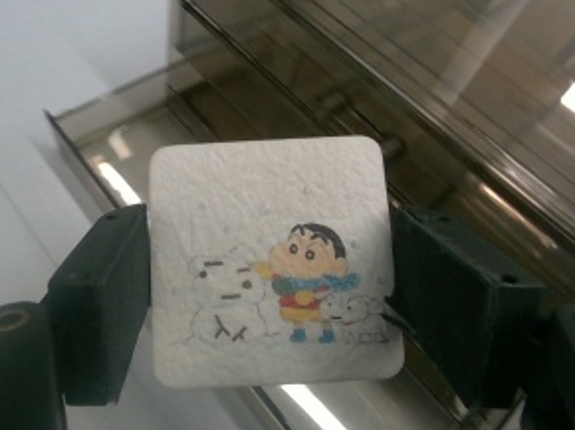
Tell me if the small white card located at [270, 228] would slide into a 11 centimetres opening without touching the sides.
yes
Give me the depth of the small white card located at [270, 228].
I'd estimate 3.5 inches.
